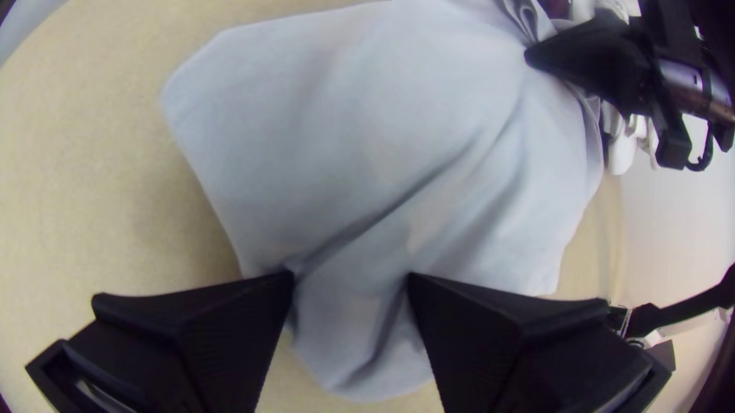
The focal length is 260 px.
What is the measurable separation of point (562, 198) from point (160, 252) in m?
0.210

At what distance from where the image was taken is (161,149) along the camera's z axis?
7.9cm

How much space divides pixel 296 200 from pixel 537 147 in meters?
0.130

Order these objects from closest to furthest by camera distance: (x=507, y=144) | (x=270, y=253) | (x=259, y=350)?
(x=259, y=350), (x=270, y=253), (x=507, y=144)

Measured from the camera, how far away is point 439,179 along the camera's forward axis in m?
0.101

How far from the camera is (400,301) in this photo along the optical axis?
101 mm

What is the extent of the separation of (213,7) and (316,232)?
0.113 metres

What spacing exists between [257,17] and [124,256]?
0.114m

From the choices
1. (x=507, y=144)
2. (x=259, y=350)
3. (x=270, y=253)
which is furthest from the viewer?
(x=507, y=144)

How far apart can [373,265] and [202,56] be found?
0.108 meters

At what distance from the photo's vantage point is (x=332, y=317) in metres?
0.095

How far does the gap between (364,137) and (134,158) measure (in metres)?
0.089

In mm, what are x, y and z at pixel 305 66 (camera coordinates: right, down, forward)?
(-16, -52, 84)

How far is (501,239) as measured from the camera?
0.361 feet

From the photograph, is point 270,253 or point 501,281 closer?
point 270,253

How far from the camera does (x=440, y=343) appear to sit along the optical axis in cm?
7.2

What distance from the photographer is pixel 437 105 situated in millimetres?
98

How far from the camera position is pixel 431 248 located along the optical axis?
103 mm

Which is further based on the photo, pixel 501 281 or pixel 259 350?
pixel 501 281

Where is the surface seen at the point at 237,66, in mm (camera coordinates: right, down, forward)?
(-40, -53, 80)

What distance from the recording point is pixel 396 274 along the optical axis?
0.100 m

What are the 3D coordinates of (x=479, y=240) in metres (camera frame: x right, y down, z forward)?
(0.058, 0.013, 0.107)
